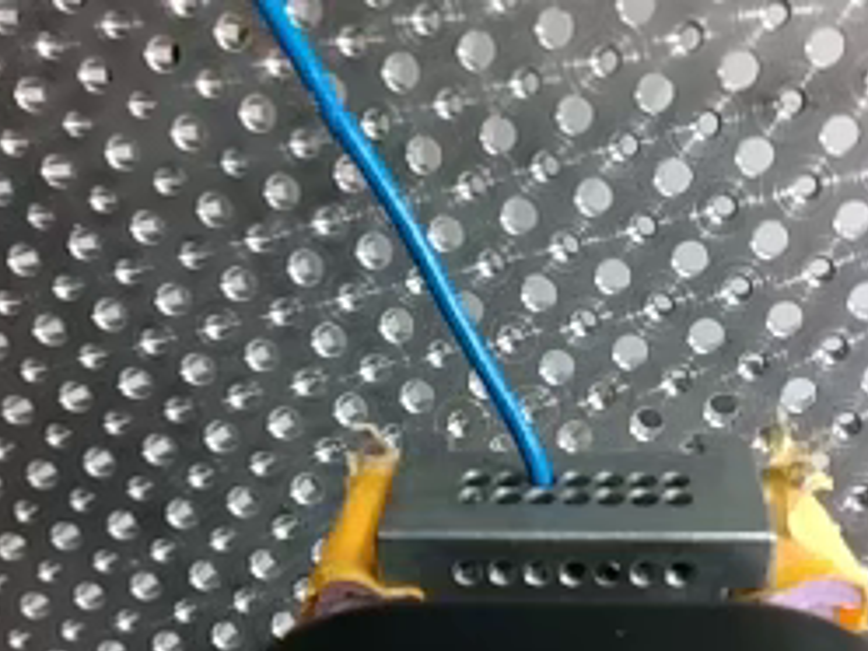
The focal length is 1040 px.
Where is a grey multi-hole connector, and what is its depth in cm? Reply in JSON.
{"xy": [649, 523], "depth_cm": 11.3}
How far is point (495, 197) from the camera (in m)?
0.264
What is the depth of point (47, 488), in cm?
31.1
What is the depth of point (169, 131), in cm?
27.3
